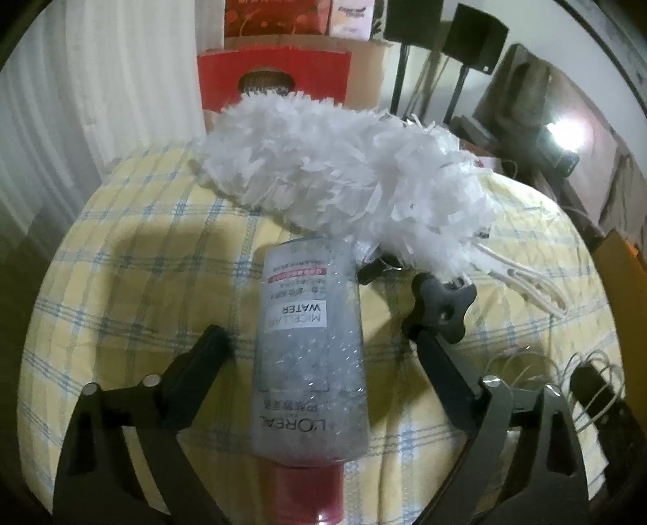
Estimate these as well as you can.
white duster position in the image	<344, 182>
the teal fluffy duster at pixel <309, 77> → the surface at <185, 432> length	teal fluffy duster not visible
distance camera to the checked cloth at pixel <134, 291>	12.0 centimetres
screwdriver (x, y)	screwdriver not visible
